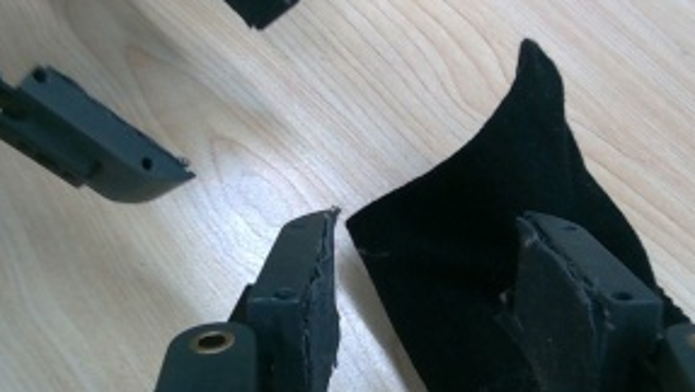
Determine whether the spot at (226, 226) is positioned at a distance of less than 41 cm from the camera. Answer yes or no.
yes

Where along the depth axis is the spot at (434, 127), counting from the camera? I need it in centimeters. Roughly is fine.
21 cm

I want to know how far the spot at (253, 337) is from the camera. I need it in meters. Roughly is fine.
0.07 m

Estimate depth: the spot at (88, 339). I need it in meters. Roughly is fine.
0.16 m

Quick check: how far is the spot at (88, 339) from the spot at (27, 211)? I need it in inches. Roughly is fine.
2 in

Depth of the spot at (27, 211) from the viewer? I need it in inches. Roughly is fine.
7 in

